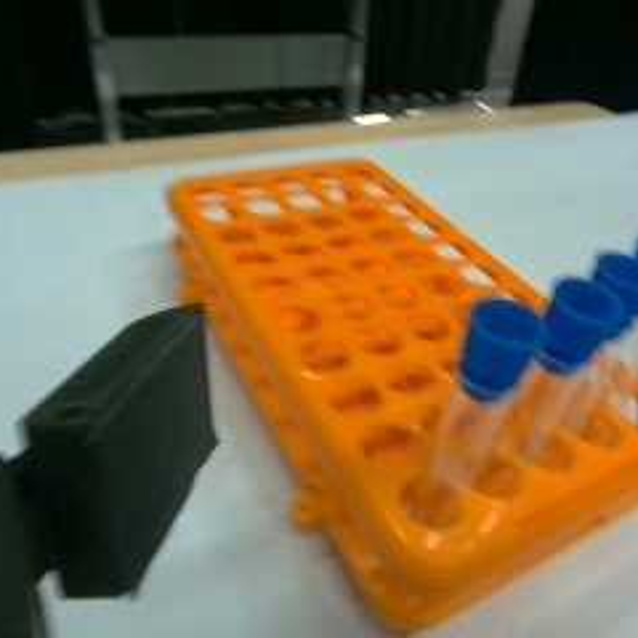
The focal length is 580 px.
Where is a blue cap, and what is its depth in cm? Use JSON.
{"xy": [498, 325], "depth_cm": 11.7}
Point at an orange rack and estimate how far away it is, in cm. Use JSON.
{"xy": [338, 277], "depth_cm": 25.1}
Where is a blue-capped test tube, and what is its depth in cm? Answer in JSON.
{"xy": [559, 394], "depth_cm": 14.2}
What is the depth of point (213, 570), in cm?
19.0
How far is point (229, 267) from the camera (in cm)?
24.3
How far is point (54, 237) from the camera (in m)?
0.331
